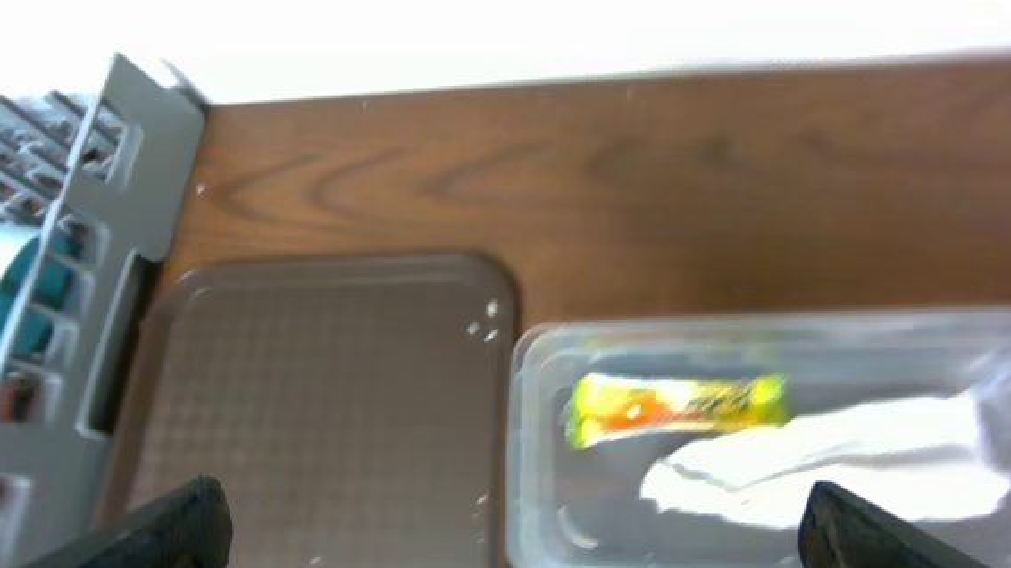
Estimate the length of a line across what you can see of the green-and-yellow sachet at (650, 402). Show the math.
Real size ≈ 13.5 cm
Edge pixels: (569, 412), (784, 388)
Size in the image = √((784 - 569)² + (412 - 388)²) = 216 px
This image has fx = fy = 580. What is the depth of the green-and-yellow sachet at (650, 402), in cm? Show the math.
Distance = focal length × real size / size in the image = 580 × 13.5 / 216 = 36.2 cm
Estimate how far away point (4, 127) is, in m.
0.510
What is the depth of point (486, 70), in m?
0.498
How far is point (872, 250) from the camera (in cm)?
40.7
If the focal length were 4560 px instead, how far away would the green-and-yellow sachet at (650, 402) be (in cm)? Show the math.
Distance = focal length × real size / size in the image = 4560 × 13.5 / 216 = 285.0 cm
